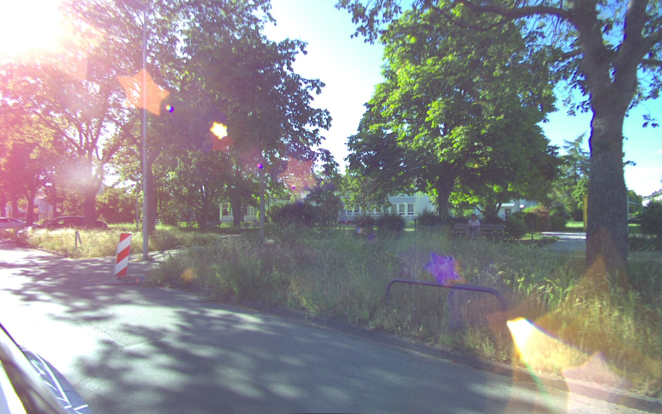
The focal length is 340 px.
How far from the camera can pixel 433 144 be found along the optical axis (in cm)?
1385

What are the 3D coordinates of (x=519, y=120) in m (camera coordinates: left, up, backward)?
(-7.15, 3.05, -12.73)

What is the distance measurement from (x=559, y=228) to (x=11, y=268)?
3124cm

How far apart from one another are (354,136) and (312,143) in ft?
22.3

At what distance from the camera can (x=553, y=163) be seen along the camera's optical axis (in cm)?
1578

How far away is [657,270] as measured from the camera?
4.83 m

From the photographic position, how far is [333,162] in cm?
1059

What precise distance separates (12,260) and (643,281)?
17454 millimetres

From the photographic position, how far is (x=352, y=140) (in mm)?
17115

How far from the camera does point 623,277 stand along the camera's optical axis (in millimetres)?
4567

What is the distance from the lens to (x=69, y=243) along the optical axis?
48.4 ft

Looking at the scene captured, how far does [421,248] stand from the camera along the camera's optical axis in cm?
729

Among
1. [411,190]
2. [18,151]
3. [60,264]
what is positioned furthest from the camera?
[18,151]

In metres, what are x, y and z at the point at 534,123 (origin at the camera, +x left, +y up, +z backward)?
(-8.25, 3.16, -13.59)

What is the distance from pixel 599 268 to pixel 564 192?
202 ft

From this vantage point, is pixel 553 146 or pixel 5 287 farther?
pixel 553 146

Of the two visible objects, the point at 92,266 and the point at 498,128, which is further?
the point at 498,128

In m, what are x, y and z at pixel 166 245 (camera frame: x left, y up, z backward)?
(6.73, -1.63, -14.54)

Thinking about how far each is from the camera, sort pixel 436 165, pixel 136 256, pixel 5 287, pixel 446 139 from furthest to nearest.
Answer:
pixel 436 165 > pixel 446 139 > pixel 136 256 > pixel 5 287

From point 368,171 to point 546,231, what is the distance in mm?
14517

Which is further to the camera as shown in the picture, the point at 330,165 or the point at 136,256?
the point at 136,256

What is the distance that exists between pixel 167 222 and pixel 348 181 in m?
18.8

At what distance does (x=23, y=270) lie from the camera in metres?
9.84
